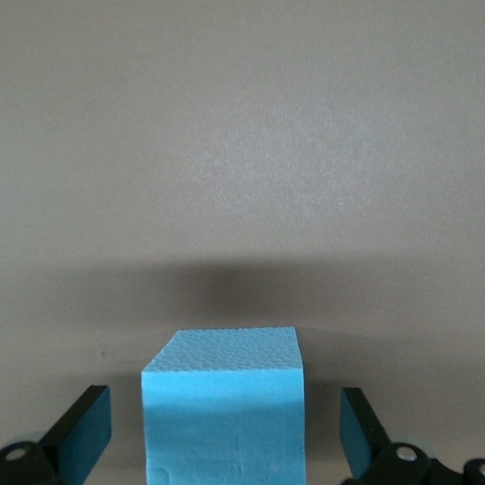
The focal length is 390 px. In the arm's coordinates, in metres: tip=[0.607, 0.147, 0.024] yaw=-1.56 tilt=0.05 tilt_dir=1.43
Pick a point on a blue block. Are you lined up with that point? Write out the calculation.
Blue block: pixel (224, 389)
Where the gripper would land: (227, 394)
Gap right in the picture ≈ 0.004 m
Gap up in the picture ≈ 0.019 m
Picture right, in the arm's axes = (cos(yaw), sin(yaw)) = (cos(-1.56), sin(-1.56)) = (0.011, -1.000)
Picture up, in the arm's axes = (-sin(yaw), cos(yaw)) = (1.000, 0.011)
Move = gap right × picture right + gap up × picture up = 0.004 × (0.011, -1.000) + 0.019 × (1.000, 0.011) = (0.019, -0.004) m
Target = tip + move = (0.607, 0.147) + (0.019, -0.004) = (0.626, 0.143) m
Length of the move = √(0.019² + (-0.004)²) = 0.019 m
Lined up (within 0.02 m)? 0.019 < 0.02, so yes
